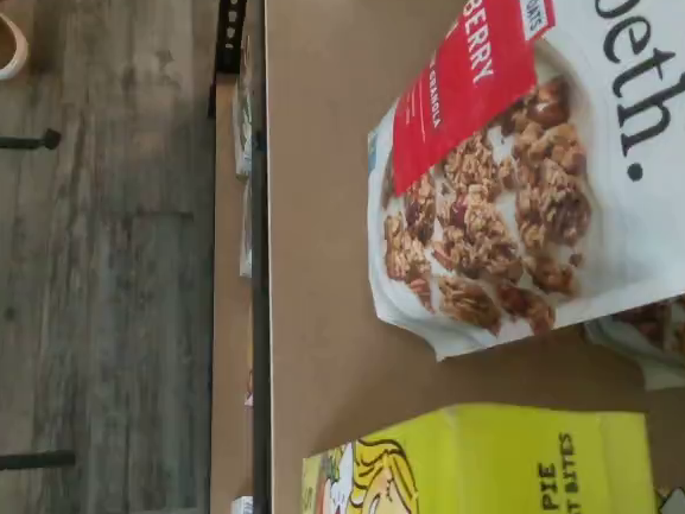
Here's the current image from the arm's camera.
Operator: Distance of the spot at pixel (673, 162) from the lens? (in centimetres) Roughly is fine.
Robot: The spot at pixel (673, 162) sits about 18cm away.
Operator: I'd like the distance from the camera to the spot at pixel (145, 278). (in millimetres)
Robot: 1048mm, roughly.
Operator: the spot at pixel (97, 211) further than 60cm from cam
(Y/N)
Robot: Y
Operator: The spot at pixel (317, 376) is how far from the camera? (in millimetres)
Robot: I'd estimate 307mm.
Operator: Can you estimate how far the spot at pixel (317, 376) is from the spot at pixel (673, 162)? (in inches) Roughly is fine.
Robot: roughly 7in
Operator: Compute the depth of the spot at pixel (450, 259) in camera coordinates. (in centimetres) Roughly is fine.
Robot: The depth is 26cm.
